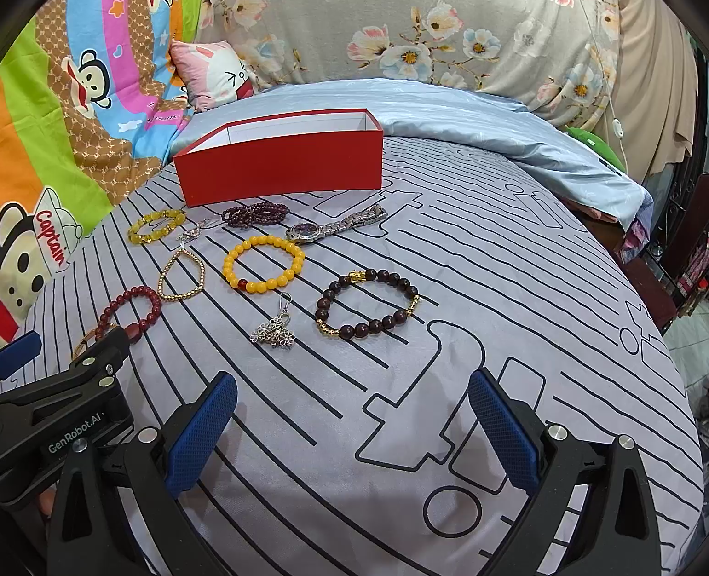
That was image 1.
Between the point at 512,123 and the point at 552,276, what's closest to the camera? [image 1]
point at 552,276
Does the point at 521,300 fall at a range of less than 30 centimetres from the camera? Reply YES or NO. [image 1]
YES
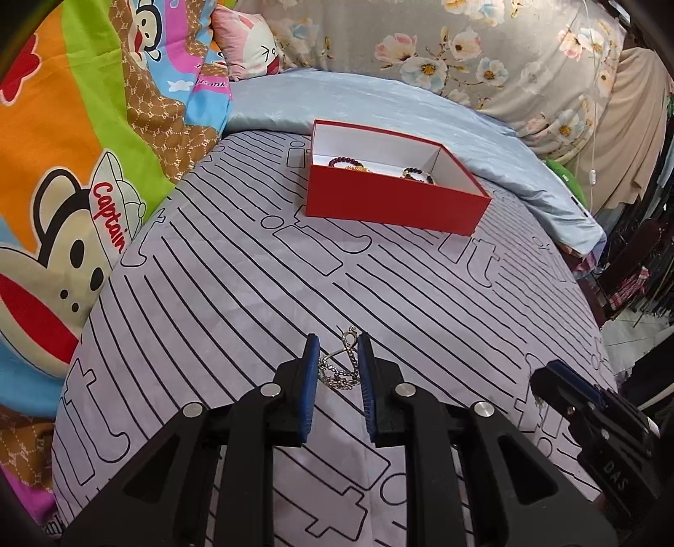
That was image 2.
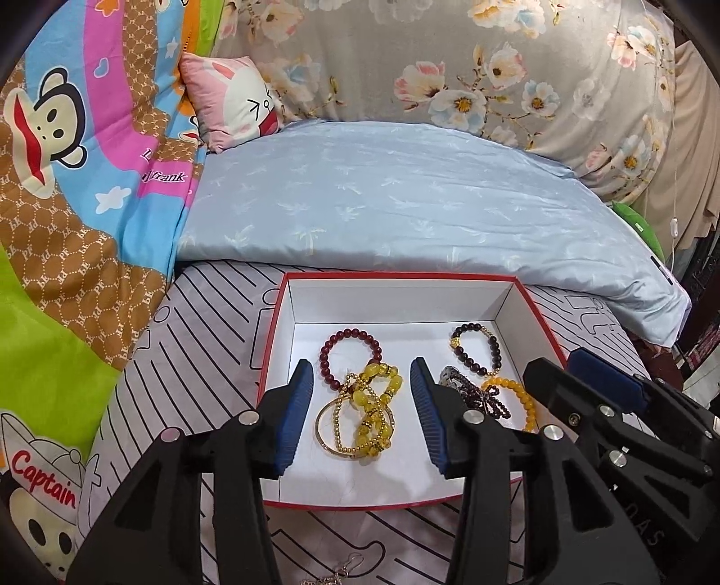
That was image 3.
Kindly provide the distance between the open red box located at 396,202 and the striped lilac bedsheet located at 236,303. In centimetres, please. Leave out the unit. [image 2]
19.8
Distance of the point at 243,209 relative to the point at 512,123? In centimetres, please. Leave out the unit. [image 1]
81.6
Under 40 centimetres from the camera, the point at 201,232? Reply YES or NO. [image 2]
YES
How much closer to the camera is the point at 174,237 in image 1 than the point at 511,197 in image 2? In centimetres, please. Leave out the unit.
23.8
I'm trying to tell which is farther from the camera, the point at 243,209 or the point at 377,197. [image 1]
point at 377,197
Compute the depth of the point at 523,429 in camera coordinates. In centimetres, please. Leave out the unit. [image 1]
6.6
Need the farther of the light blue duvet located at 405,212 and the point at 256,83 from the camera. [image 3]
point at 256,83
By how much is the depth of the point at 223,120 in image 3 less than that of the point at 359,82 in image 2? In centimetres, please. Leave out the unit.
27.7
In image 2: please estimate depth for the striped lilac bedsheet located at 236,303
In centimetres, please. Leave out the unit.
20.3
